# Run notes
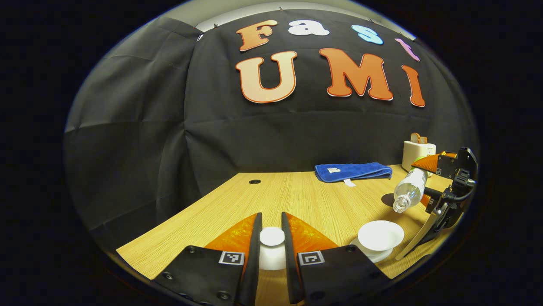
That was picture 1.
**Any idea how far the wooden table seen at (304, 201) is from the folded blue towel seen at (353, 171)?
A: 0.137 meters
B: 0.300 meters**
B

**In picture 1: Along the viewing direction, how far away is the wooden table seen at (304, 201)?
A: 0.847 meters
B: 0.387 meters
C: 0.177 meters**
B

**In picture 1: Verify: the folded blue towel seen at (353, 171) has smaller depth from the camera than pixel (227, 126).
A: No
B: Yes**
B

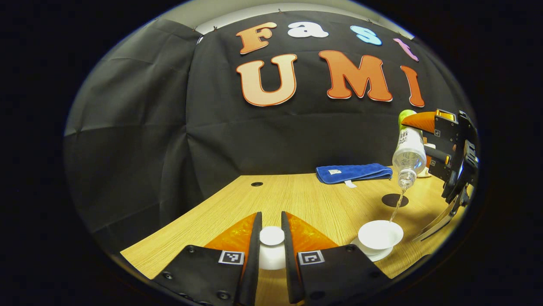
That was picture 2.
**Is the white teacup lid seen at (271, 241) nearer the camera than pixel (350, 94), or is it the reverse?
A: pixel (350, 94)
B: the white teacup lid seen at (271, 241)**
B

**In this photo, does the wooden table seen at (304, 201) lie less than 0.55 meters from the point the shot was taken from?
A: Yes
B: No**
A

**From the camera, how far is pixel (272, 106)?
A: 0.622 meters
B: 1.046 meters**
A

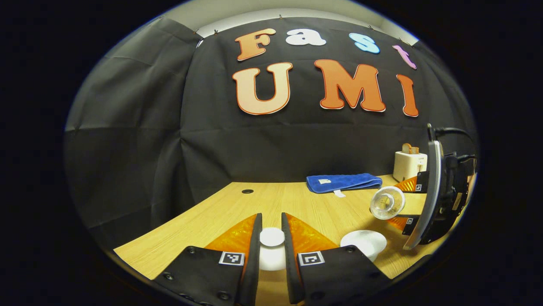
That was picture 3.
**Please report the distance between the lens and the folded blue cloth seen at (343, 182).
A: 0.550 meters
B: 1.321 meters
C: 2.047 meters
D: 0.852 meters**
A

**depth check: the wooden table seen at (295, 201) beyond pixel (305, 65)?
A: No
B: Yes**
A

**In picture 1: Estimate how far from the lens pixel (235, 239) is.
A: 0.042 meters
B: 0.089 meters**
B

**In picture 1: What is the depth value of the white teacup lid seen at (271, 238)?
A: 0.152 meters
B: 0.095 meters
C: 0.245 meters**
B

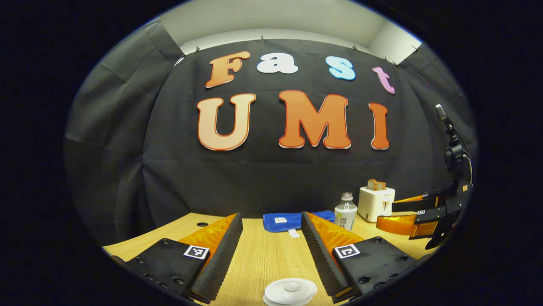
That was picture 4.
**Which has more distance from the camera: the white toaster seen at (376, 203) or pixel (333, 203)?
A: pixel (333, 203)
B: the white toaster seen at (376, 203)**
A

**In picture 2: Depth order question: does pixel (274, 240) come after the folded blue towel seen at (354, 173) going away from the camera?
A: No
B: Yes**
A

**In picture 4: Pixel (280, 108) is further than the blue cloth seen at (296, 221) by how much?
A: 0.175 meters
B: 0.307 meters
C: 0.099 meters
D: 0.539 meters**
C

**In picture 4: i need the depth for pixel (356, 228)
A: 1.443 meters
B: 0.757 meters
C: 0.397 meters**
C

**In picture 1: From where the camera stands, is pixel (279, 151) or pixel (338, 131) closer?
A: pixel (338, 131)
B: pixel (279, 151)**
A

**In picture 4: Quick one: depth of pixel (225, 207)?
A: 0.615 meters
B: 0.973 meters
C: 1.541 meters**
A

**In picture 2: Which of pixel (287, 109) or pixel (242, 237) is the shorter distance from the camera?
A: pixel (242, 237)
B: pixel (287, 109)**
A

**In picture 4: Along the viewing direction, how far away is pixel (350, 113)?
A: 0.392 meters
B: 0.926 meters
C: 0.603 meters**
C

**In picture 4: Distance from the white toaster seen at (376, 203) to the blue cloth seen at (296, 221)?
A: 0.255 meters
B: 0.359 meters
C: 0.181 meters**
B

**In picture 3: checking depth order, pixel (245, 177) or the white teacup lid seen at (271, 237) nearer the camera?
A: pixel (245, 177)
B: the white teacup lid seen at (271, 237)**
B

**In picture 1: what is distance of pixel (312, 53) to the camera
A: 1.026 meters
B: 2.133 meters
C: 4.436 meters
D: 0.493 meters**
D

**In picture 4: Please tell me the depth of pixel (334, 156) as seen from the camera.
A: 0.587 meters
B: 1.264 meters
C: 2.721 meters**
A

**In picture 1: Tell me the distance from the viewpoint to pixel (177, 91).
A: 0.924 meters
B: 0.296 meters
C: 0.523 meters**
C

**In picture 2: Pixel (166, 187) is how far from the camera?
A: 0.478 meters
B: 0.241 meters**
A

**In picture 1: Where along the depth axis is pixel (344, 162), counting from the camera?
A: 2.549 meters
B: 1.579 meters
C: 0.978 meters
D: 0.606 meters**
D

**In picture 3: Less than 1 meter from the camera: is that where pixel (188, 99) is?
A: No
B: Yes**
B

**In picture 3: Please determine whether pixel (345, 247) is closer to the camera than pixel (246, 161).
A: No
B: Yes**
B

